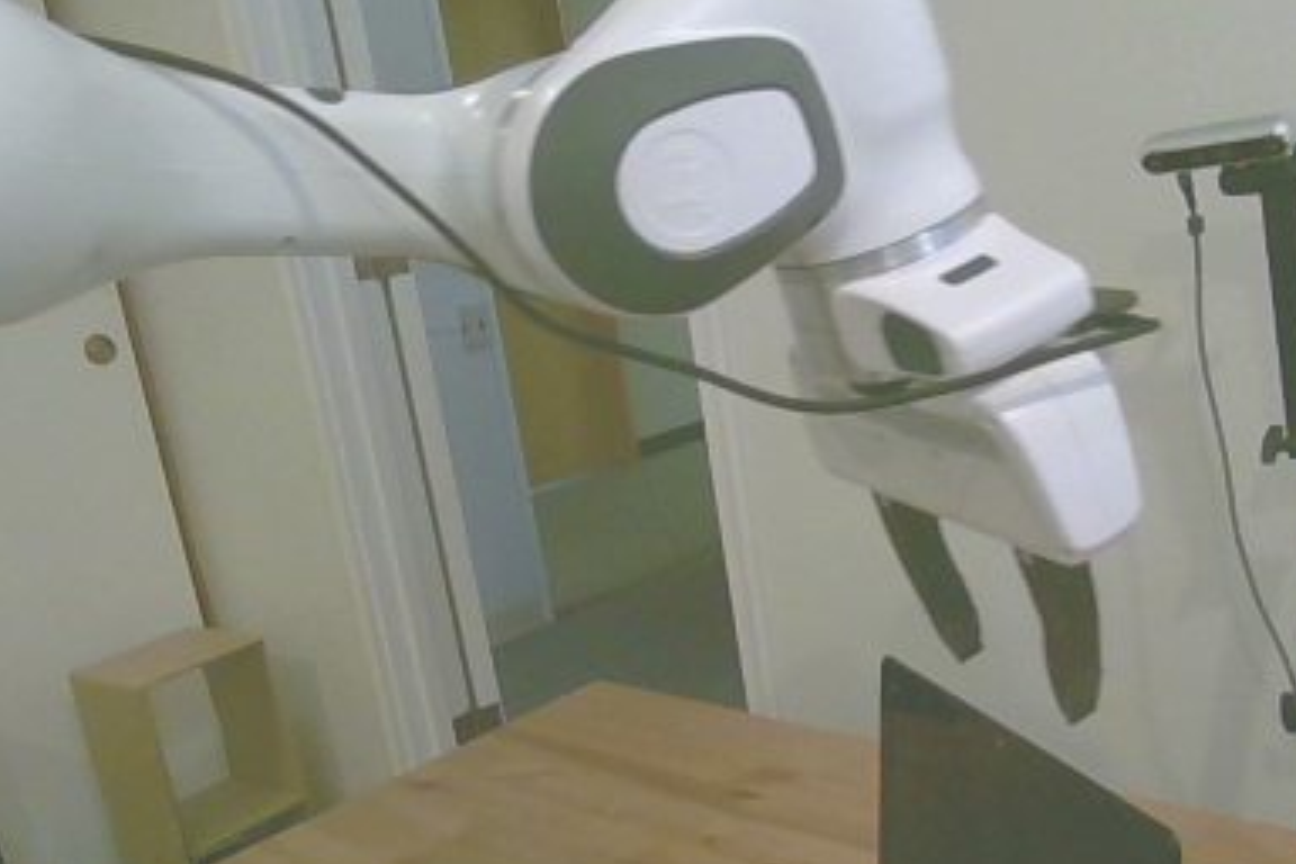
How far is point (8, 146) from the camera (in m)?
0.357
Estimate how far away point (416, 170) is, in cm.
51.4
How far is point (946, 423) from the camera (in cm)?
52.4
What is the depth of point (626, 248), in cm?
43.2
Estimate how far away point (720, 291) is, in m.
0.459
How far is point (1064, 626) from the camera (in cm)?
54.6
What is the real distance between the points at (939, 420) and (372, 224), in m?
0.231
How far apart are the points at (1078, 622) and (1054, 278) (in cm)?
15.1
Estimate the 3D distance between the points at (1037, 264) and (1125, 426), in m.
0.066
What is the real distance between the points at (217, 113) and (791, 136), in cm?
20.3
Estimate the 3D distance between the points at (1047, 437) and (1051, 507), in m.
0.027
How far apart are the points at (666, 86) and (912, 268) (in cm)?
11.6
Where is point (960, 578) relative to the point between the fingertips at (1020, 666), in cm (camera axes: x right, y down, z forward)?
-2.5, -3.9, 2.3
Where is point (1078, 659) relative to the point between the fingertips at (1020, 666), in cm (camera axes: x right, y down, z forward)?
1.5, -0.8, -5.4
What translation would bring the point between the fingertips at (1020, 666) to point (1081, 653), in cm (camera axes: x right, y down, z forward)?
1.7, -1.1, -5.4
